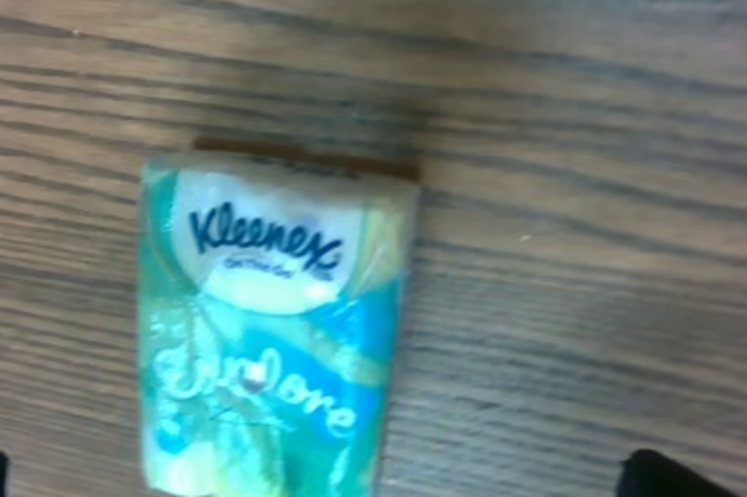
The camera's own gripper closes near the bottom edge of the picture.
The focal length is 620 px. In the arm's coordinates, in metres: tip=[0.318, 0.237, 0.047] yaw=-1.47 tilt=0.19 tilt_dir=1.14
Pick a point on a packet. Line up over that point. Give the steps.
Packet: pixel (277, 237)
Going straight down, the gripper lands at: (349, 392)
Gap right in the picture ~ -0.014 m
Gap up in the picture ~ 0.030 m
Picture right, in the arm's axes = (cos(yaw), sin(yaw)) = (cos(-1.47), sin(-1.47)) = (0.101, -0.995)
Picture up, in the arm's axes = (-sin(yaw), cos(yaw)) = (0.995, 0.101)
Move = gap right * picture right + gap up * picture up = -0.014 * (0.101, -0.995) + 0.030 * (0.995, 0.101) = (0.028, 0.017) m
Target = tip + move = (0.318, 0.237) + (0.028, 0.017) = (0.346, 0.254) m
Length of the move = sqrt(0.028**2 + 0.017**2) = 0.033 m
Lined up before the move (within 0.02 m)? 0.033 >= 0.02, so no
